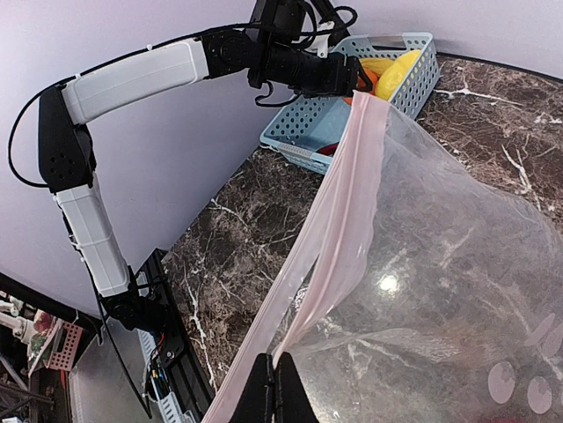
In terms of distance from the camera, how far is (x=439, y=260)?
0.304m

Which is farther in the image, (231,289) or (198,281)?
(198,281)

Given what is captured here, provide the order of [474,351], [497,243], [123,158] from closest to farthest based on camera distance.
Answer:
[474,351] → [497,243] → [123,158]

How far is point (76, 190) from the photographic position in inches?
13.15

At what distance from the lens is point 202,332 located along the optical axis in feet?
1.542

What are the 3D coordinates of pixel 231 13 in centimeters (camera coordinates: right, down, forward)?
(-9.0, -42.7, 55.0)

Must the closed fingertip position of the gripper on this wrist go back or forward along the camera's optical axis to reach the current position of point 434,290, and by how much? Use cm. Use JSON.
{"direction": "forward", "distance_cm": 19.9}

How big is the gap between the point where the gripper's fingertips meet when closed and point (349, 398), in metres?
0.260

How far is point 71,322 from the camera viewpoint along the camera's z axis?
0.634 m

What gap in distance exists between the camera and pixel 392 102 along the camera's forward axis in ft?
1.231

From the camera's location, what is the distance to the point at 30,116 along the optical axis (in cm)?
44.1

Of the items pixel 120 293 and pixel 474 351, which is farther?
pixel 120 293

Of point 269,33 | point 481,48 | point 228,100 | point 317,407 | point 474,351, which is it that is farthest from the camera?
point 228,100

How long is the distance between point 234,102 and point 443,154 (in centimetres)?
45.9

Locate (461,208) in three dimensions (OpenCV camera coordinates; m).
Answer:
(0.225, -0.004, 0.313)

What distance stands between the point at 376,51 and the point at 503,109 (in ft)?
0.883

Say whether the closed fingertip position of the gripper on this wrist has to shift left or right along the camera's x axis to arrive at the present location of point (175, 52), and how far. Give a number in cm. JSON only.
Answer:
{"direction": "left", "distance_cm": 11.6}

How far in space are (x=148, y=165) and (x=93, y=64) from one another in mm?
246

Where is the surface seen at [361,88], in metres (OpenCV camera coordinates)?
(0.143, -0.202, 0.451)

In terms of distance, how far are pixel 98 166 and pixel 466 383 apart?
2.298 ft

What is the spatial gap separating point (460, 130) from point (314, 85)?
22.8 cm

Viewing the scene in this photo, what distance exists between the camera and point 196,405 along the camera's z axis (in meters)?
0.392

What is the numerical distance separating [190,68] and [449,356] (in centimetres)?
43.3

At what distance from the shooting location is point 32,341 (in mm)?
621

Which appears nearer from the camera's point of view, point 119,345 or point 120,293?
point 120,293

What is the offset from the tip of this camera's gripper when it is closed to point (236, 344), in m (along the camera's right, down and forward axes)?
(-0.056, 0.144, 0.324)

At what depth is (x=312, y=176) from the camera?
1.668 feet
